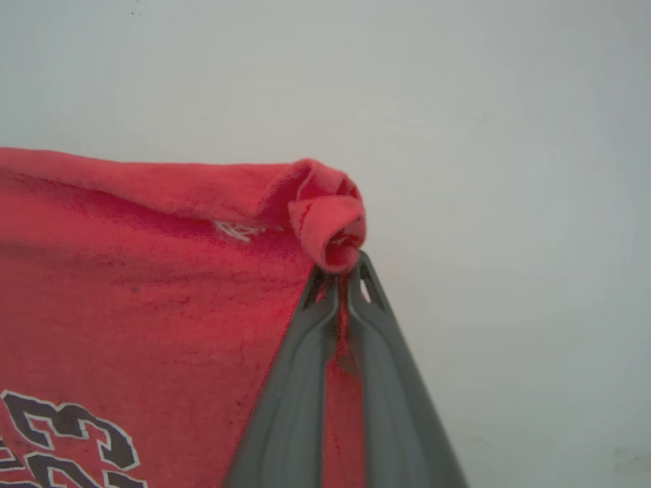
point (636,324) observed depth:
0.315 m
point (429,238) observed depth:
0.328 m
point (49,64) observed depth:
0.344 m
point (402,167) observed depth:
0.307 m
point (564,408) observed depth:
0.360 m
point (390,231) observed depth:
0.333 m
